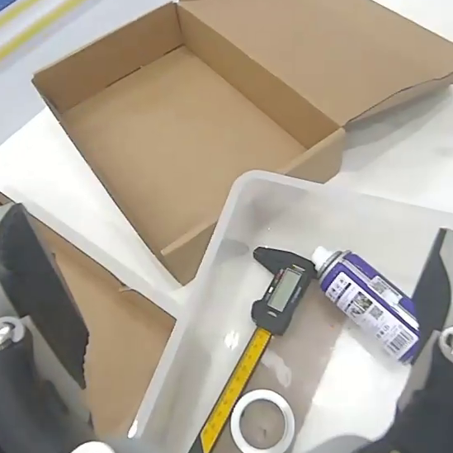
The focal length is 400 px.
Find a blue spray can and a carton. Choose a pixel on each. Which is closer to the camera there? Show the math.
Blue spray can: pixel (358, 290), depth ≈ 31.3 cm
Carton: pixel (259, 69), depth ≈ 44.1 cm
Compare the depths: 31.3 < 44.1
Closer: blue spray can
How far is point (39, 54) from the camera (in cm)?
201.9
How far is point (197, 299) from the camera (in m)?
0.276
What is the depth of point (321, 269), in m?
0.340
